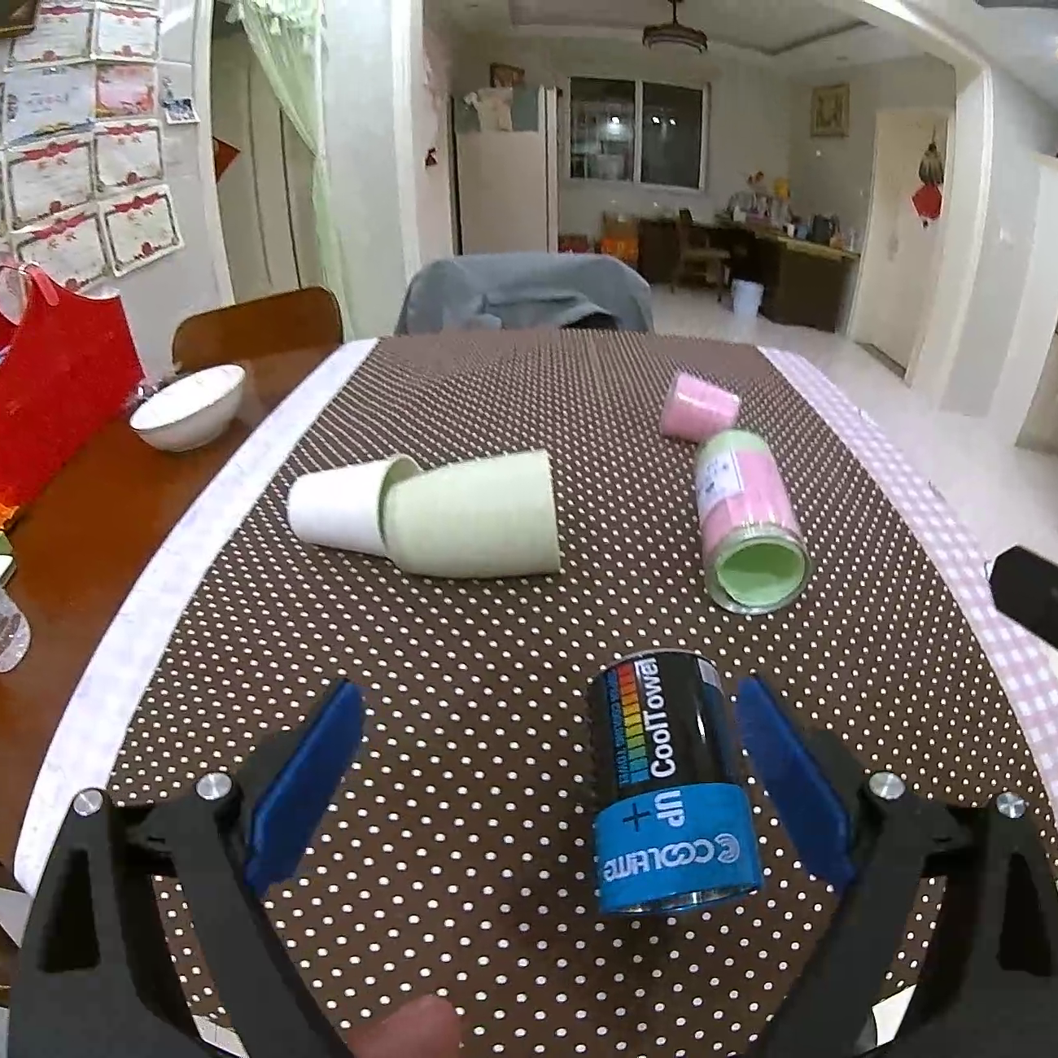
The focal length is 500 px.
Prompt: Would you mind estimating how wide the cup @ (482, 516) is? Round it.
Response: About 7 centimeters, judging by the image.

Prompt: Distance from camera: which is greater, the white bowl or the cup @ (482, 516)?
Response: The farther one is the white bowl.

